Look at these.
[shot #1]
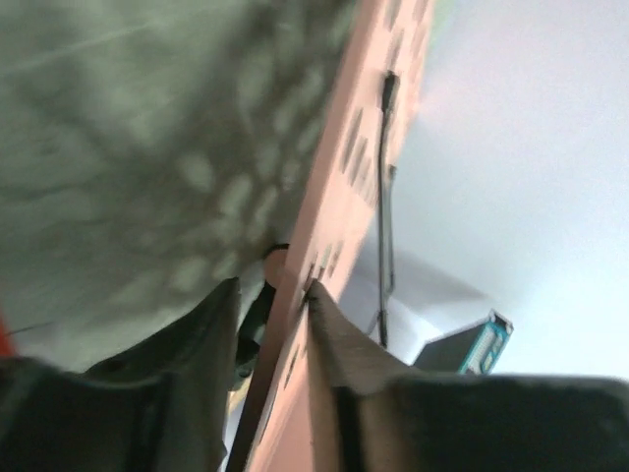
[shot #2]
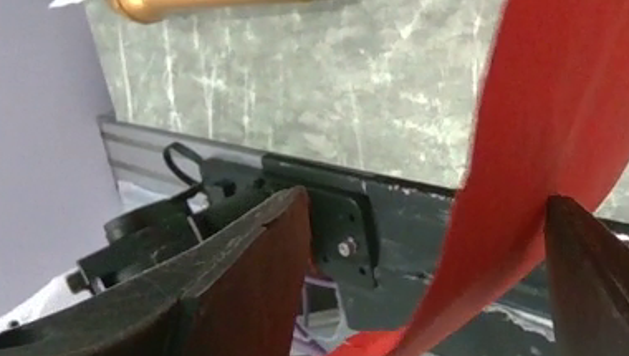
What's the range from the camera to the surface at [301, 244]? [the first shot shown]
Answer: 0.120 m
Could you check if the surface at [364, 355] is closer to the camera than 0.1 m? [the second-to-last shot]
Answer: yep
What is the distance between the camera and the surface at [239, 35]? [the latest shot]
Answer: 0.528 m
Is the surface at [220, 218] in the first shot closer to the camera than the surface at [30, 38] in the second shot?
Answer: yep
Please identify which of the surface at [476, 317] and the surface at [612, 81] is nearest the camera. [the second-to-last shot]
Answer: the surface at [612, 81]
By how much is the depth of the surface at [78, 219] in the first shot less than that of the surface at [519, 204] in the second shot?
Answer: 0.038 m
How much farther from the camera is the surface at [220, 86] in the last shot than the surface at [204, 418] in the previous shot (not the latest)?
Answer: 0.488 m
